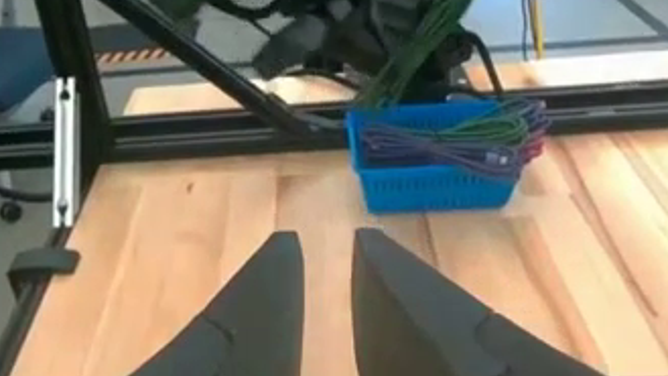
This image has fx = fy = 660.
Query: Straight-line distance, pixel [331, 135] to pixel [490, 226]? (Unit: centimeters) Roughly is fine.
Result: 20 centimeters.
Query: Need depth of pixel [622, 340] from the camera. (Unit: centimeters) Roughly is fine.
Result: 50 centimeters.
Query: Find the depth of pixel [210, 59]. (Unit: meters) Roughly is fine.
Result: 0.65 meters.
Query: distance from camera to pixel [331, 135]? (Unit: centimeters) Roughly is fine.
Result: 71 centimeters.
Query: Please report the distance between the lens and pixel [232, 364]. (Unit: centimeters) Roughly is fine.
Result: 6 centimeters.
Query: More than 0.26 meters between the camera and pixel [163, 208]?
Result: Yep.
